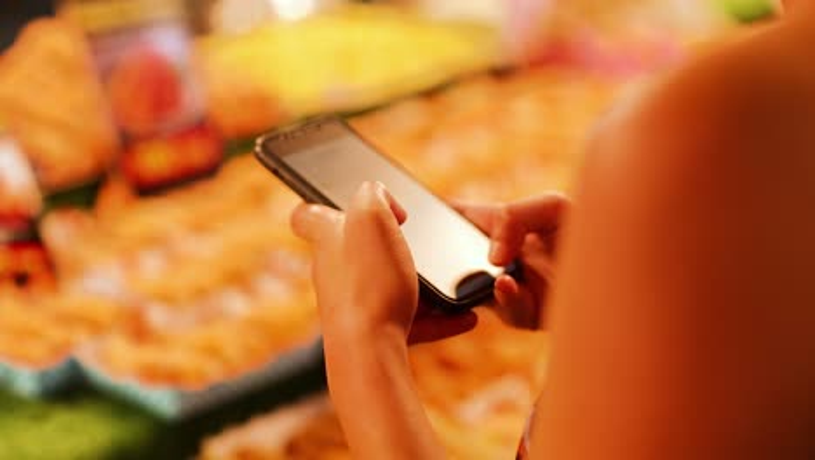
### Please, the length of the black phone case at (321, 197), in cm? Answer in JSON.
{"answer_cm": 13.0}

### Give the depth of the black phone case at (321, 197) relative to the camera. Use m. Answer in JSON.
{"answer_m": 0.663}

